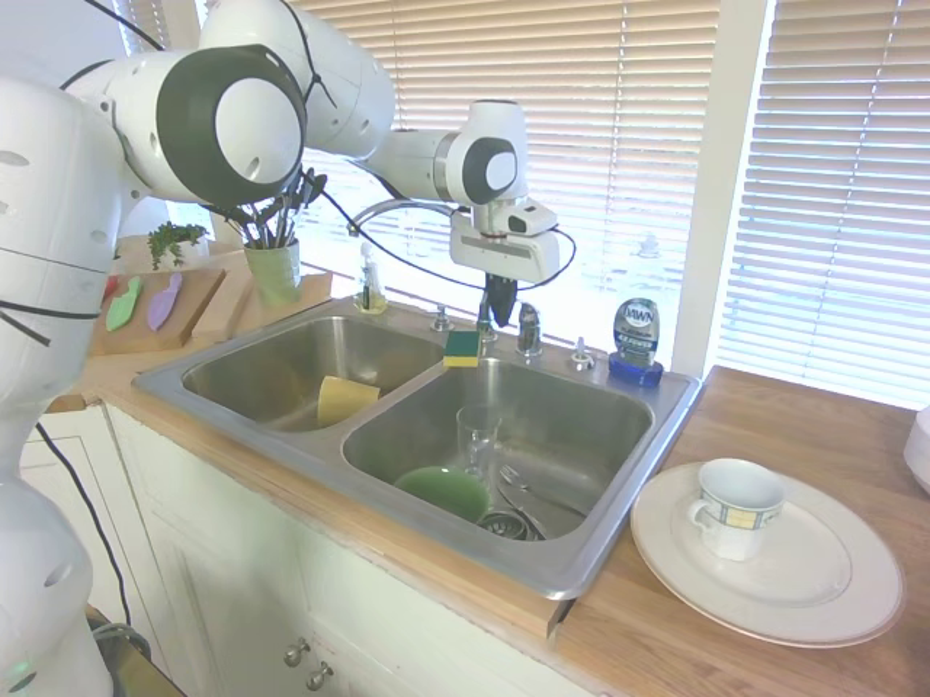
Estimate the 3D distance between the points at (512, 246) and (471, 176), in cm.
16.3
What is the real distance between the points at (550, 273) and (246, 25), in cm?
50.6
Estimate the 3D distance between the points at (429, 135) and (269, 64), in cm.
37.3
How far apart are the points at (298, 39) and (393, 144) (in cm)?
29.2
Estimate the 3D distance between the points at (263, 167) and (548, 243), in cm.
49.5
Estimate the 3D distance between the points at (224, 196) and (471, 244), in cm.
54.3
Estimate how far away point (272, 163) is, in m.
0.399
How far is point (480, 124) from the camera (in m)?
0.740
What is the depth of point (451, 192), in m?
0.734
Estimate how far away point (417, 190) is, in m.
0.766
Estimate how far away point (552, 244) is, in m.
0.822
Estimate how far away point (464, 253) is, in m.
0.924
